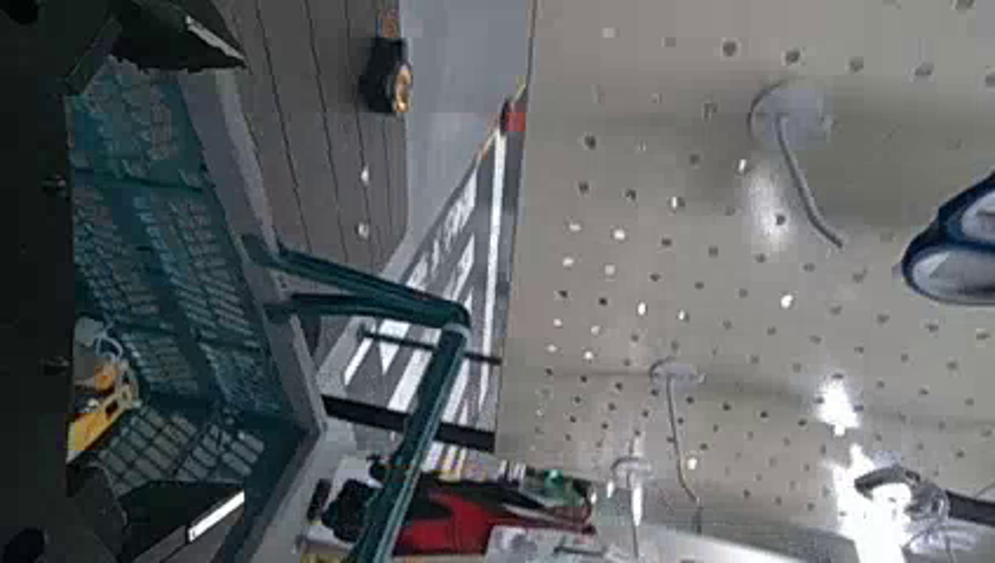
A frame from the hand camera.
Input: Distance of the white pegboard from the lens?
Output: Its depth is about 315mm.
